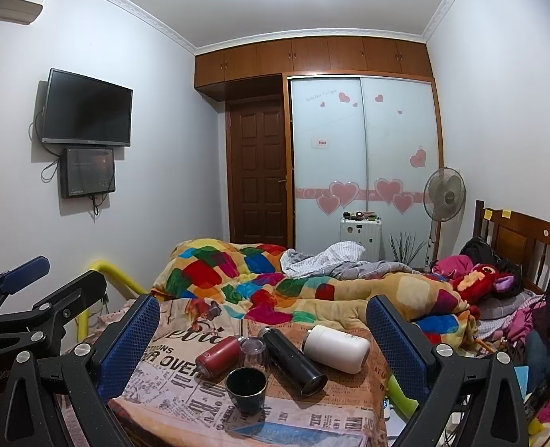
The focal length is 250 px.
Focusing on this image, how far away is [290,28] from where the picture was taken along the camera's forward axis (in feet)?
6.233

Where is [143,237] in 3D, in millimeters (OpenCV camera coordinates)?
(-1019, 109, 1731)

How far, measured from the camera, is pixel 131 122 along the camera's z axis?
4.960ft

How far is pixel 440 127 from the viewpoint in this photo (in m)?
1.855

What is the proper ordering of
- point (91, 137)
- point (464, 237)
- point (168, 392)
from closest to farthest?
point (168, 392), point (91, 137), point (464, 237)

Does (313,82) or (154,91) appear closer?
(154,91)

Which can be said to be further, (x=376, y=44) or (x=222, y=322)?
(x=376, y=44)

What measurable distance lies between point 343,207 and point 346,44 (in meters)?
1.658

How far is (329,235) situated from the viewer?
232.4 cm

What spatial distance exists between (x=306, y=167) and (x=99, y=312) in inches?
82.21

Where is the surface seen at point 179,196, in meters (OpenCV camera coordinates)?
(-0.909, -0.260, 2.237)

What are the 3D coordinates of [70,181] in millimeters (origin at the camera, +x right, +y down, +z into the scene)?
(-1099, -236, 981)

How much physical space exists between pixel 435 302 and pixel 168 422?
2.786 ft

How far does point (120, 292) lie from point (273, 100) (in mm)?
2650

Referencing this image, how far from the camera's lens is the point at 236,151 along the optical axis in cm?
302.3

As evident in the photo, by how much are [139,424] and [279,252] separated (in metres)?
1.125

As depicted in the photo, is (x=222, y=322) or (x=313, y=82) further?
(x=313, y=82)

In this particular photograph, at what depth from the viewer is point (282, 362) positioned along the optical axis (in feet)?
1.451

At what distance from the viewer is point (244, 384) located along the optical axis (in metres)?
0.370

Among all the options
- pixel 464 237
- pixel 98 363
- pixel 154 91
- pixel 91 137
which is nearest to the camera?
pixel 98 363

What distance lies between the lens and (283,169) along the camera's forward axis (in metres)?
2.914

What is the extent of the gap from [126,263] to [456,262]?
216.9 centimetres

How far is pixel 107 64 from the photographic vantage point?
3.754ft
